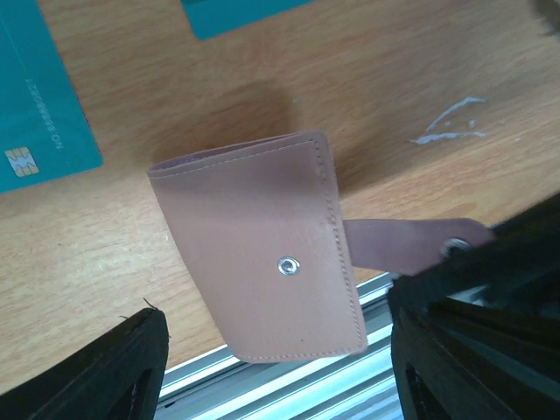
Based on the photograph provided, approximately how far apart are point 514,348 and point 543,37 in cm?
17.5

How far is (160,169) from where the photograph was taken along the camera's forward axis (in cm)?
13.5

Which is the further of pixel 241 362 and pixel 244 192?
pixel 241 362

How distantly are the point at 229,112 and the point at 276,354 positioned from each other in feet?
0.38

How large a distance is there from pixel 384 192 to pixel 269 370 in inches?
5.14

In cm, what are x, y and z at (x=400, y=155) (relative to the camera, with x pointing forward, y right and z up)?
(18.4, 6.6, 2.8)

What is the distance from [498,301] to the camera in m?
0.11

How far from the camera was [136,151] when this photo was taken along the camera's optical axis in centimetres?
14.6

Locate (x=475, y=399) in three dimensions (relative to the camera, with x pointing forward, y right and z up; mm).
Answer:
(60, 35, -34)

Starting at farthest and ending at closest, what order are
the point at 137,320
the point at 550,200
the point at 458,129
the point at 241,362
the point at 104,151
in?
the point at 241,362
the point at 458,129
the point at 104,151
the point at 550,200
the point at 137,320

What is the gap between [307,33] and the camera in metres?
0.15

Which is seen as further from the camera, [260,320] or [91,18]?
[260,320]

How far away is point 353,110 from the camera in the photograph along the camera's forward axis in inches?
6.61

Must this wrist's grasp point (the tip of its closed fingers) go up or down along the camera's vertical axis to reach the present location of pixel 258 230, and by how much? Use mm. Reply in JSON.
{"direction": "up", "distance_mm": 25}

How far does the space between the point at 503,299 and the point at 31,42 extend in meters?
0.19

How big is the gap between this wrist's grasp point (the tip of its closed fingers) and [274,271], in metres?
0.05

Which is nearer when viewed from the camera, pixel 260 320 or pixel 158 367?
pixel 158 367

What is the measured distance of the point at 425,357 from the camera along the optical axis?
8.0cm

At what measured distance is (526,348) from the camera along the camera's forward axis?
0.334 feet

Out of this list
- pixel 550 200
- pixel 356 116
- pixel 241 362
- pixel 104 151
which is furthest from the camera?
pixel 241 362

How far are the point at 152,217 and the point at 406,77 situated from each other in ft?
0.46

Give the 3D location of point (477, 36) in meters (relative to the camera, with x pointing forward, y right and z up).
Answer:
(0.173, 0.102, 0.087)

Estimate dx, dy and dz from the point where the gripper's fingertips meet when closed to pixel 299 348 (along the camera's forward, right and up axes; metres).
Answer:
(0.063, 0.010, -0.032)

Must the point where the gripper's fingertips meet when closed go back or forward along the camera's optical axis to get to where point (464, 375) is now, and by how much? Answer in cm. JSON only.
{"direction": "back", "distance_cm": 3.2}

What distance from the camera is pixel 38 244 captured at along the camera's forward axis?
147mm

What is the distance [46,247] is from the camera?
5.84 inches

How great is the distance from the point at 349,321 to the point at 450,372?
0.08m
